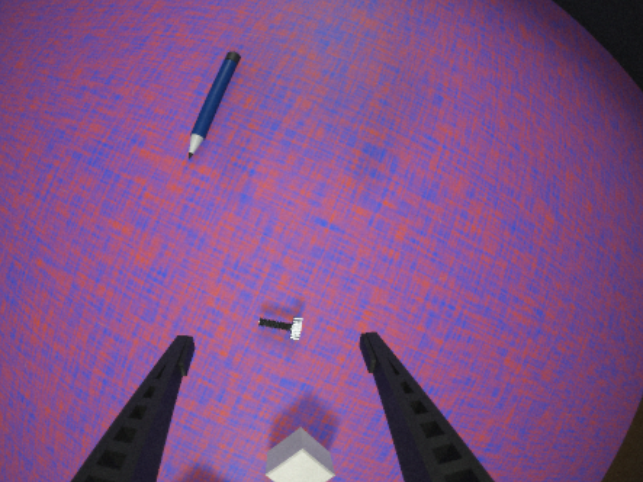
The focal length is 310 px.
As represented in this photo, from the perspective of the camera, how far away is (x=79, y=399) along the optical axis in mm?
161

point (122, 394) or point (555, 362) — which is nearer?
point (122, 394)

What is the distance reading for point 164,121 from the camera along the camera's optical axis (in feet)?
0.618

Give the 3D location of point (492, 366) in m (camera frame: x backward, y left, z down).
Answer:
(-0.199, -0.132, 0.091)

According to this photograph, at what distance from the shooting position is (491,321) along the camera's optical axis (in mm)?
202

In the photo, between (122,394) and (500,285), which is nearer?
(122,394)

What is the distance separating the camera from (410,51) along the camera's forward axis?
216 millimetres

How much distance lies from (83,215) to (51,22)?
249mm

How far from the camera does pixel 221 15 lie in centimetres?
20.2

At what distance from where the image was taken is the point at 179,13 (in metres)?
0.198

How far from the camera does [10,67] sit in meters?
0.174

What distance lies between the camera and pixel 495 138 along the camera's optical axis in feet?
0.711

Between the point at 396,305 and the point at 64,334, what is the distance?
0.237 meters

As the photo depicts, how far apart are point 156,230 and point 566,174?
342 millimetres

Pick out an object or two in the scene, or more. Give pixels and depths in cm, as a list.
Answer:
- bolt (285, 325): 17.7 cm
- pen (212, 100): 18.3 cm
- cube (299, 463): 14.9 cm

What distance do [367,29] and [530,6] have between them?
256 mm

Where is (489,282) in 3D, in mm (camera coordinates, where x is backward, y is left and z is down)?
(-204, -123, 29)
